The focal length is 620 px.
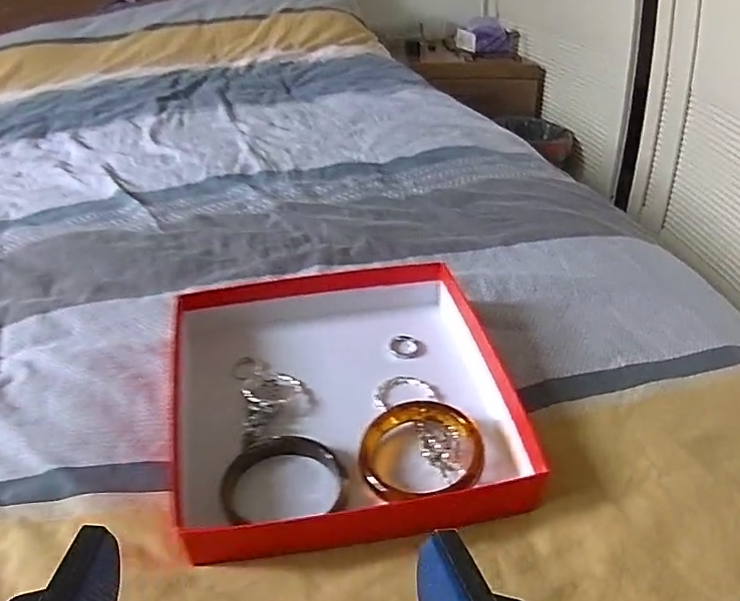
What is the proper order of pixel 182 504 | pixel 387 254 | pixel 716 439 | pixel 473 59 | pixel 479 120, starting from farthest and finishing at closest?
pixel 473 59 > pixel 479 120 > pixel 387 254 > pixel 716 439 > pixel 182 504

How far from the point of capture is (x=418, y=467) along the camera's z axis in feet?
1.19

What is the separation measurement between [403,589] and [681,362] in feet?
0.98

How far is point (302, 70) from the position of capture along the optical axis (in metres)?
1.21

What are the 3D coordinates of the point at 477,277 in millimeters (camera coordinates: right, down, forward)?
(94, -21, 533)

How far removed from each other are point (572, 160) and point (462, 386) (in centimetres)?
148.9

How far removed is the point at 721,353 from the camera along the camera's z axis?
18.40 inches

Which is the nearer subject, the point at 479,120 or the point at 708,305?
the point at 708,305

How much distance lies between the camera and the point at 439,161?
0.77 meters

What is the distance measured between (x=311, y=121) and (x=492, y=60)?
1.07m

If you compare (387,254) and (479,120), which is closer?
(387,254)

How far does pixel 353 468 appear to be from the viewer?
362 mm

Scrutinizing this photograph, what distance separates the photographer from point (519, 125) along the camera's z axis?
5.779 ft

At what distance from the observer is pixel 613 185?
5.173ft

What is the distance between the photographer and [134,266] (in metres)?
0.54

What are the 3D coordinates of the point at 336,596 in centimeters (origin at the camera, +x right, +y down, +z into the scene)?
(-1.4, 14.9, 28.9)

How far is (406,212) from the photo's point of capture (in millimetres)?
643

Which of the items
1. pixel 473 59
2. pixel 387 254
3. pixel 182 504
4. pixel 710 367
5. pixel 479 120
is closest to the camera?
pixel 182 504

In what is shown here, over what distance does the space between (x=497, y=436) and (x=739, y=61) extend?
1.14 meters

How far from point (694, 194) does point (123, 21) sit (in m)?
1.45

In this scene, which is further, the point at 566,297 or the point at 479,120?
the point at 479,120

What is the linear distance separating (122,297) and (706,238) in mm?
1264

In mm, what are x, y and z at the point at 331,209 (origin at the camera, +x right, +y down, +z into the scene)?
(-39, -95, 645)
